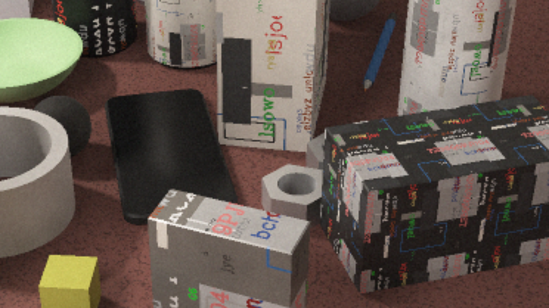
[request] I'd like the distance from the camera to the pen at column 380, row 52. (in inches) Number only.
[reply] 32
[request] I'd like the distance from the camera to the nut at column 294, row 186. (in inches) Number only.
[reply] 26
[request] I'd like the distance from the camera to the bowl at column 9, row 58. (in inches) Number only.
[reply] 32
[request] I'd like the distance from the camera to the spot at pixel column 25, row 195. (in inches) Number only.
[reply] 24
[request] I'd like the distance from the camera to the spot at pixel column 272, row 161. (in inches) Number only.
[reply] 28
